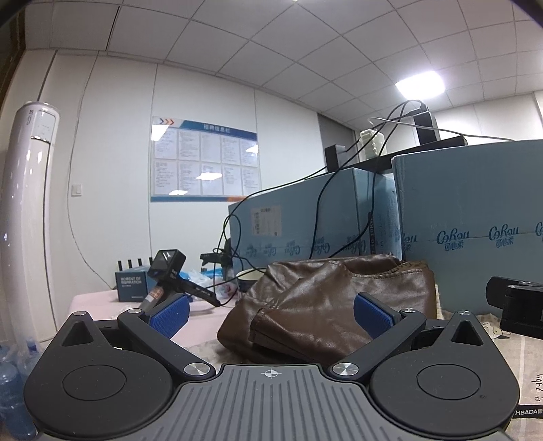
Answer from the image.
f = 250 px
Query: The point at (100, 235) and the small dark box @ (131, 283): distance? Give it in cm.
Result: 130.7 cm
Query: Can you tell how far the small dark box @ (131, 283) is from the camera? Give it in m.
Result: 0.666 m
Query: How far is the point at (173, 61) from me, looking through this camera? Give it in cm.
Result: 195.9 cm
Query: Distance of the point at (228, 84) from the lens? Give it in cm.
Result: 248.1 cm
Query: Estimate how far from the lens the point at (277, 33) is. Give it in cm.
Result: 176.5 cm
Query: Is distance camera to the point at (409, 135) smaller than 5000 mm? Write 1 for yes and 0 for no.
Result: 1
